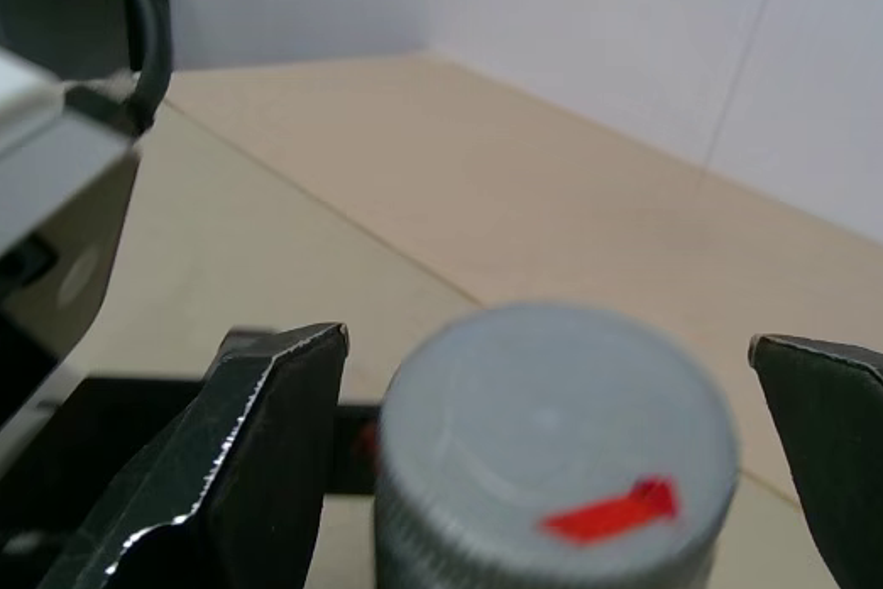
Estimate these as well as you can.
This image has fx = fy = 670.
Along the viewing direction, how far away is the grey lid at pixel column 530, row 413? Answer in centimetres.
The estimated depth of the grey lid at pixel column 530, row 413 from the camera is 8.2 cm.
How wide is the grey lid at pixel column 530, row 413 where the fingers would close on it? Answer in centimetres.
The width of the grey lid at pixel column 530, row 413 is 4.6 cm.
